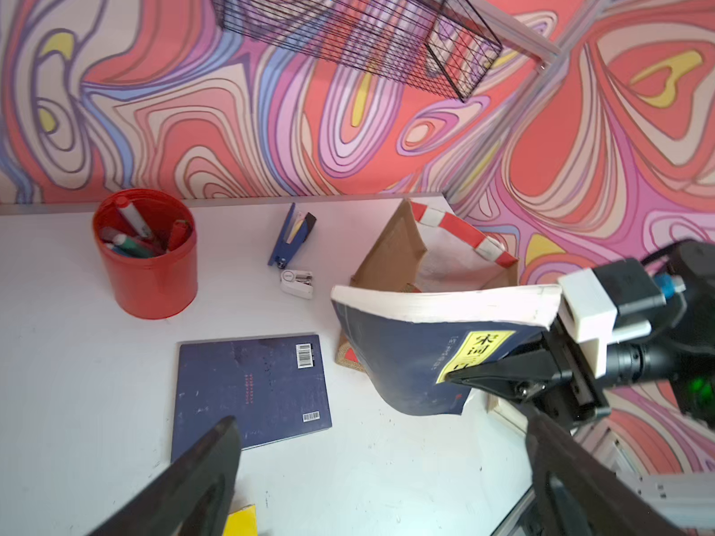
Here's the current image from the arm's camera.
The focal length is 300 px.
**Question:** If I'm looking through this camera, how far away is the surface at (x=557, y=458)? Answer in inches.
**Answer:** 2.9 in

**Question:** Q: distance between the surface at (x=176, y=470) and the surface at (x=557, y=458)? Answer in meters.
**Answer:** 0.095 m

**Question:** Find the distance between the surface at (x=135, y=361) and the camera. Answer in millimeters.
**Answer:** 444 mm

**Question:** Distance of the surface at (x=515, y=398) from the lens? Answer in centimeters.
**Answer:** 24.7 cm

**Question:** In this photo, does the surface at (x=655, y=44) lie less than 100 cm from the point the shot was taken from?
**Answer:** yep

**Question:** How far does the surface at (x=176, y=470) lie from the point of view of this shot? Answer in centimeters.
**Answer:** 7.7 cm

